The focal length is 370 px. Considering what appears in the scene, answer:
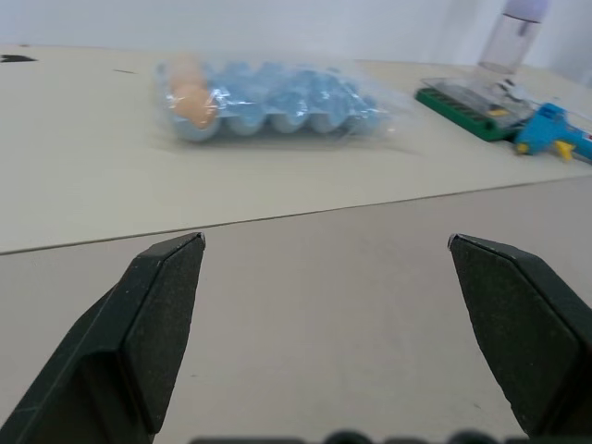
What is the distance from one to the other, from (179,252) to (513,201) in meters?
0.373

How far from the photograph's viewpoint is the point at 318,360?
0.198 metres

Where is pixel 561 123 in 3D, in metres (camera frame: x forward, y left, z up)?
(0.469, -0.347, 0.131)

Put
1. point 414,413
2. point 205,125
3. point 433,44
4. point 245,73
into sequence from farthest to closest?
1. point 433,44
2. point 245,73
3. point 205,125
4. point 414,413

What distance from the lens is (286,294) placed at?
230 mm

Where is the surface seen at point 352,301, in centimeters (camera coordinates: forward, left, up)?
(23.4, -3.7, -5.0)

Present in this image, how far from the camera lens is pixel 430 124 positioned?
1.608ft

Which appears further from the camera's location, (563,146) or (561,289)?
(563,146)

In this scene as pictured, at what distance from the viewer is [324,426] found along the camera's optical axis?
172mm

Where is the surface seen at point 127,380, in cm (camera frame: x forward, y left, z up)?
(6.1, 2.8, -2.6)

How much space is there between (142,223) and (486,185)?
33.3 centimetres

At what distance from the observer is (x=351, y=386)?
0.623ft

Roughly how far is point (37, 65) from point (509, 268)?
0.558 metres

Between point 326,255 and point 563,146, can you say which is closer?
point 326,255

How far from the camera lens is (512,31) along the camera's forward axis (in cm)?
57.2

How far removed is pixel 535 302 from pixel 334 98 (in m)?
0.343

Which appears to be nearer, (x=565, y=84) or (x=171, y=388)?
(x=171, y=388)

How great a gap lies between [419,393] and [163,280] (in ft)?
0.556

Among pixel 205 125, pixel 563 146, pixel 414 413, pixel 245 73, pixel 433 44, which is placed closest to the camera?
pixel 414 413

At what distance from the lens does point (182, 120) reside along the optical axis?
0.325 meters

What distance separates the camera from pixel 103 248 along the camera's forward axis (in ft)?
0.776

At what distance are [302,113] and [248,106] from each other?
0.053 m

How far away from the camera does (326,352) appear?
7.98 inches
